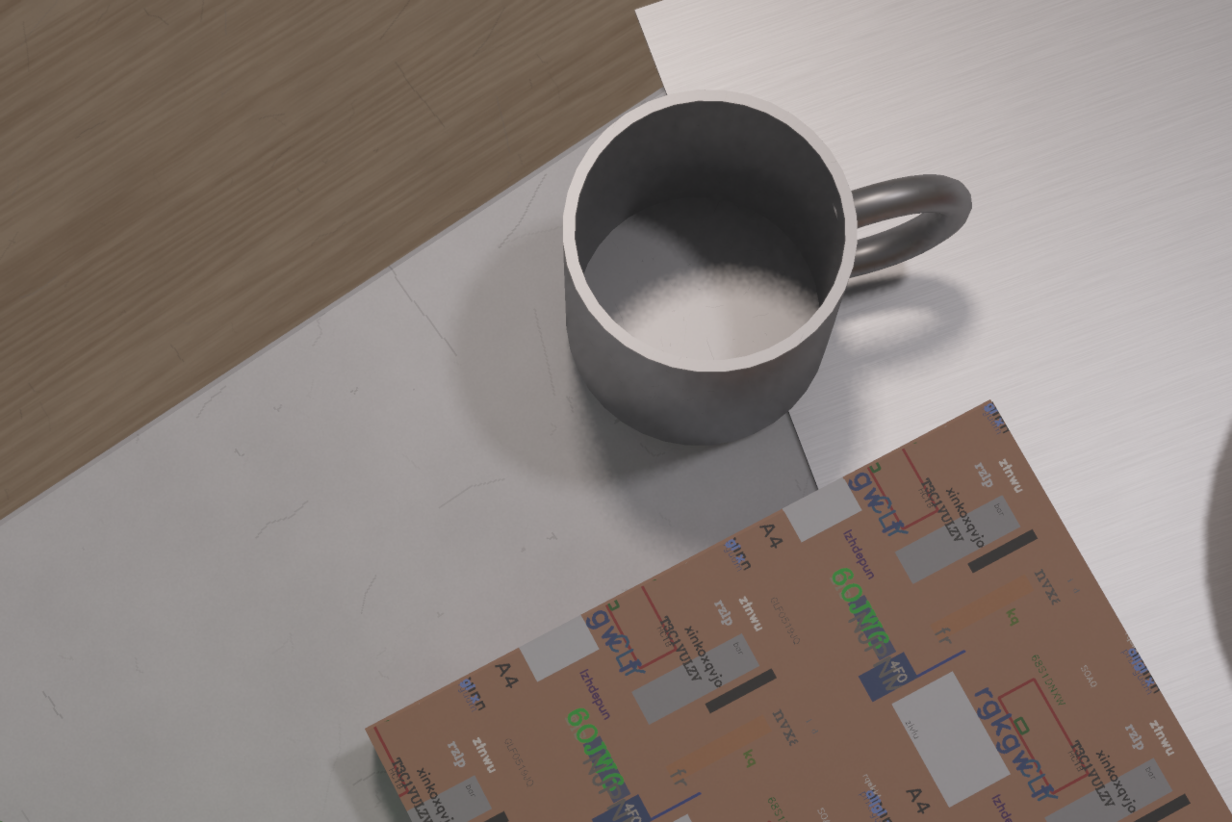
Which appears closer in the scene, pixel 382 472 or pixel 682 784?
pixel 682 784

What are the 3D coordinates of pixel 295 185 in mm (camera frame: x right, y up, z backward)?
(-167, 118, -1421)

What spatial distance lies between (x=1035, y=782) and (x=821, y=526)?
0.287ft

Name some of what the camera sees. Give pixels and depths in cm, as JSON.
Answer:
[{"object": "mug", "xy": [723, 260], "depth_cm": 76.9}]

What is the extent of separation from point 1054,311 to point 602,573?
0.148 metres

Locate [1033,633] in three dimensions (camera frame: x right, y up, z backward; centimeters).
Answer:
(11.1, -5.9, -72.1)

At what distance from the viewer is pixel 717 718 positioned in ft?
2.348

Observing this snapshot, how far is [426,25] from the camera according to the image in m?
1.442

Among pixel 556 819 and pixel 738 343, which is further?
pixel 738 343

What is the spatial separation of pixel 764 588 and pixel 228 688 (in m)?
0.150

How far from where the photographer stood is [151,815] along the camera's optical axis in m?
0.738

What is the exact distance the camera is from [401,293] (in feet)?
2.535

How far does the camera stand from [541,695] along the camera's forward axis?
71.7 centimetres

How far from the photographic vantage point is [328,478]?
760mm

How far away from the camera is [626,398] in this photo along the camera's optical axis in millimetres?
732

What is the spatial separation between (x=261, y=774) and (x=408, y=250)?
2.286ft

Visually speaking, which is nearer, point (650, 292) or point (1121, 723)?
point (1121, 723)

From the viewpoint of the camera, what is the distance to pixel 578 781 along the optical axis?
0.712 metres
